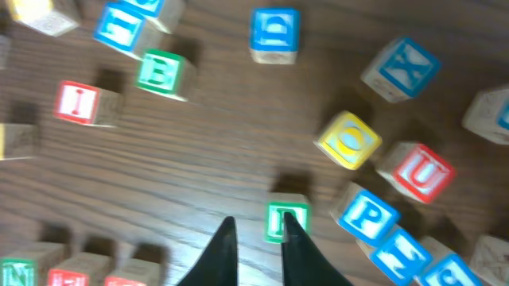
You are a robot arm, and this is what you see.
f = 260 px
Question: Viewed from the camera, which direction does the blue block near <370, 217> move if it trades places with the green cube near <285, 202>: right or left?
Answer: left

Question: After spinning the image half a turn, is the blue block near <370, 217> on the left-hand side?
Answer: yes

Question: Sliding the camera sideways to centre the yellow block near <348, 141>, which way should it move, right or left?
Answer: right

